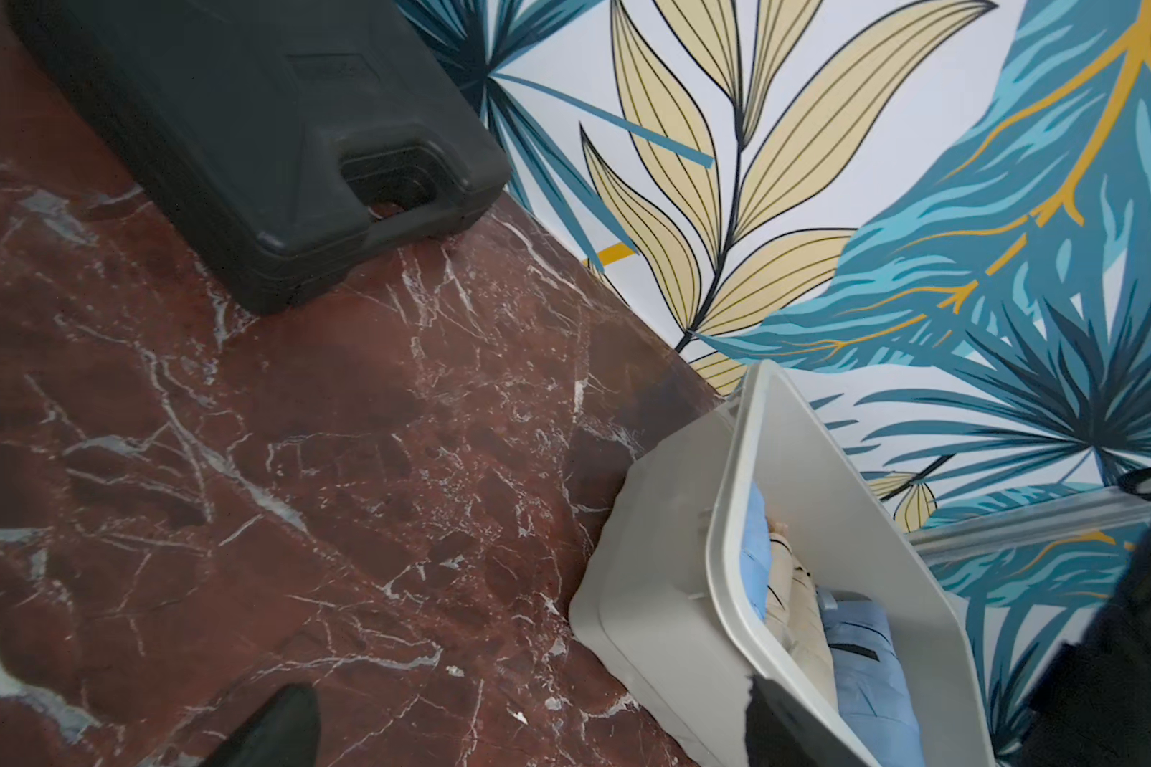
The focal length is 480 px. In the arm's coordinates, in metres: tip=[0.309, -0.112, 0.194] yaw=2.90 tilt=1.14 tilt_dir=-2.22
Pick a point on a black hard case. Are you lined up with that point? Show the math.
Black hard case: pixel (277, 115)
Going straight down, the gripper lands at: (266, 713)
Offset right in the image ≈ -0.076 m (measured parallel to the ground, though from here the point appears right of the landing spot)
Offset up in the image ≈ 0.264 m
Image right, in the arm's axes = (cos(yaw), sin(yaw)) = (cos(2.90), sin(2.90)) = (-0.971, 0.239)
Image up, in the arm's axes = (-sin(yaw), cos(yaw)) = (-0.239, -0.971)
Move = offset right × image right + offset up × image up = -0.076 × (-0.971, 0.239) + 0.264 × (-0.239, -0.971) = (0.011, -0.275) m
New position = tip + move = (0.309, -0.112) + (0.011, -0.275) = (0.320, -0.387) m
Length of the move = √(0.011² + (-0.275)²) = 0.275 m
Lined up (within 0.02 m)? 0.275 ≥ 0.02, so no
